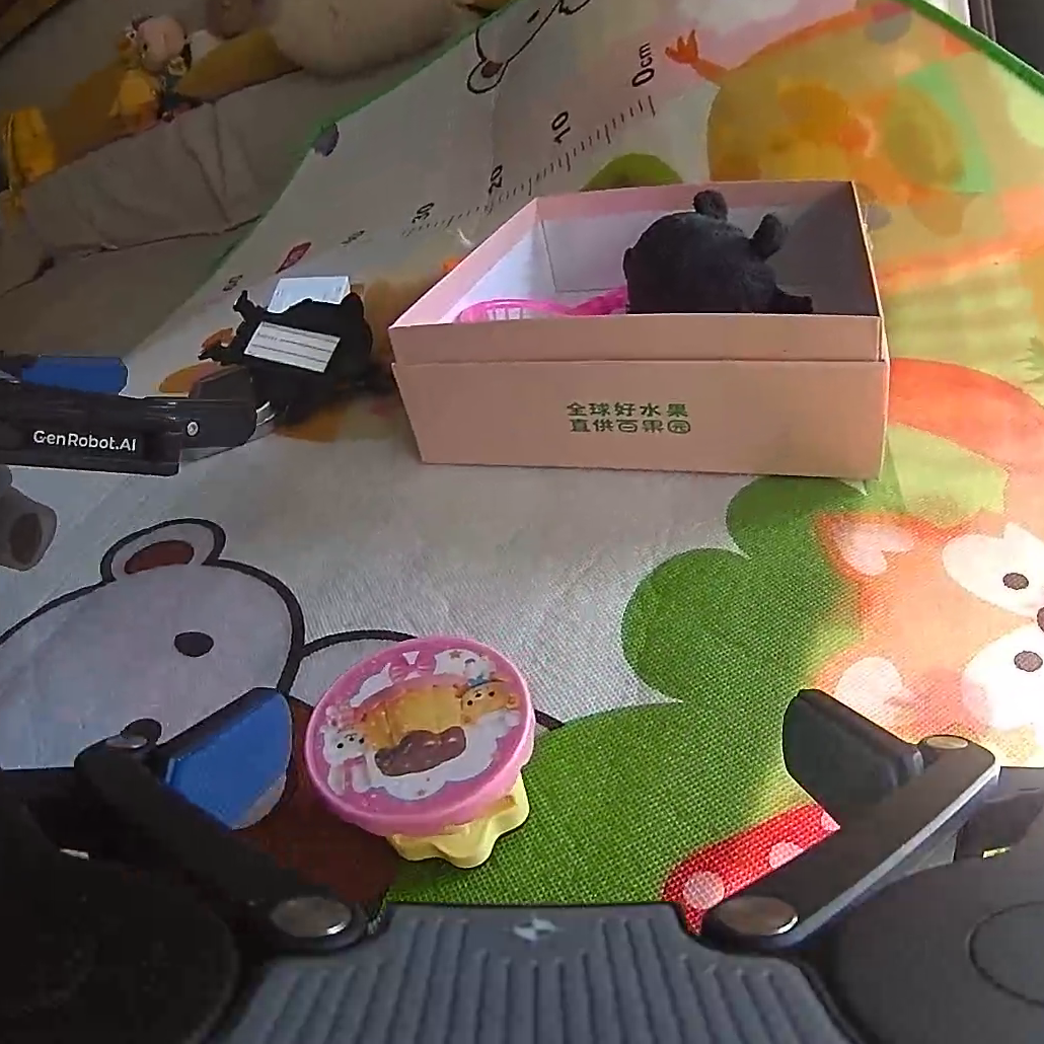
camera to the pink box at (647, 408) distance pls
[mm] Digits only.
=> 288
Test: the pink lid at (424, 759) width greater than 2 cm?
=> yes
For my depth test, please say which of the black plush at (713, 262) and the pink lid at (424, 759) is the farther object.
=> black plush
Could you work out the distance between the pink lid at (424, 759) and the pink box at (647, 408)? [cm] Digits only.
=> 17.0
